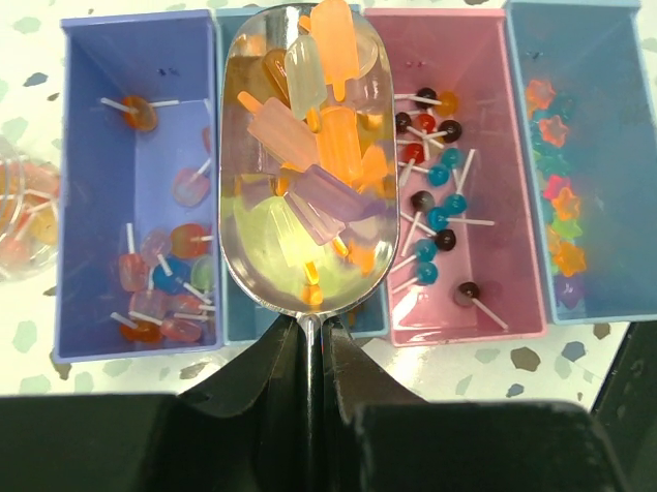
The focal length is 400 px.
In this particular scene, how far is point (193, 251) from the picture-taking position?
0.803 ft

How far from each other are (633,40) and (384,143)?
18.3 cm

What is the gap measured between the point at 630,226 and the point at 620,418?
0.119 meters

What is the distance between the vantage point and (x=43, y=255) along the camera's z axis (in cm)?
25.4

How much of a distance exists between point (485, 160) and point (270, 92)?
14.8cm

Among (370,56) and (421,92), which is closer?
(370,56)

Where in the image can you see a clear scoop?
(307, 154)

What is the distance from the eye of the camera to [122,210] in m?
0.243

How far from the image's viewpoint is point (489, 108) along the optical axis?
0.732 ft

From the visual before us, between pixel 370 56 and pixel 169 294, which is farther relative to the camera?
pixel 169 294

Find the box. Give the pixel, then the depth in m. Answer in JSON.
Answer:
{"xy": [90, 60], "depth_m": 0.218}

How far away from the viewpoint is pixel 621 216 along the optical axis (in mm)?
225

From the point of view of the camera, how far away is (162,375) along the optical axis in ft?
0.796

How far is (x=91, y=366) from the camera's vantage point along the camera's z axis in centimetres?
24.3

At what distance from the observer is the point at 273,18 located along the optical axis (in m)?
0.139

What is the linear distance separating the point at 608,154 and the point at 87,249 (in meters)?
0.294

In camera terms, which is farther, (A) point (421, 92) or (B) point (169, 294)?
(A) point (421, 92)

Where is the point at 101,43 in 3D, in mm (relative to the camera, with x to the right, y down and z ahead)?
(-119, -106, 212)

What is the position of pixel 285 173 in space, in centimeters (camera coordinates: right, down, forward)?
(-1.4, -2.3, 12.7)
